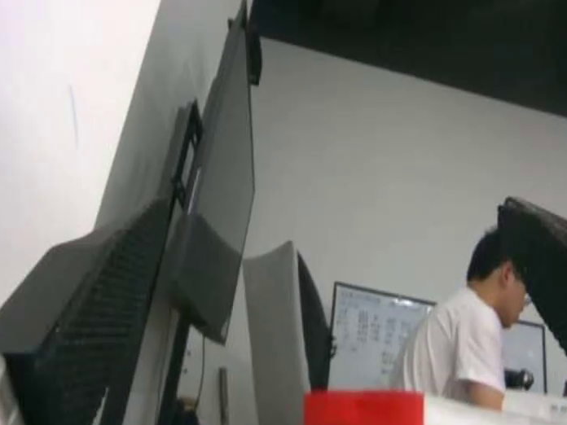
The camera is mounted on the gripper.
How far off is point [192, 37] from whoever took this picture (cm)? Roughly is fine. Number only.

137

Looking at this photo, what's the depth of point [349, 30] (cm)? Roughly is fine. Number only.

361

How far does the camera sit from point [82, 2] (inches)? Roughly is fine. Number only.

41

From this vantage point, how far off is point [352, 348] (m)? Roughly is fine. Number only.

2.62

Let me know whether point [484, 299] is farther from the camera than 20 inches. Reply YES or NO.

YES

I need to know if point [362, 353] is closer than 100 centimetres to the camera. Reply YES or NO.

NO

